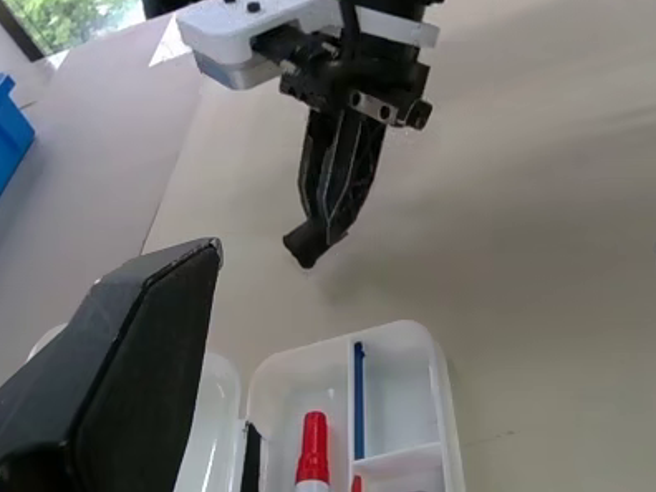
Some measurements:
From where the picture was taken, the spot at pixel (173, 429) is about 0.085 meters away.
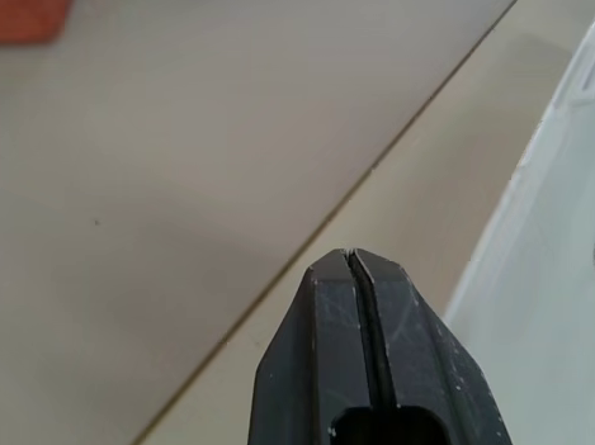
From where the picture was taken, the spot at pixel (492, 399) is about 0.063 meters away.
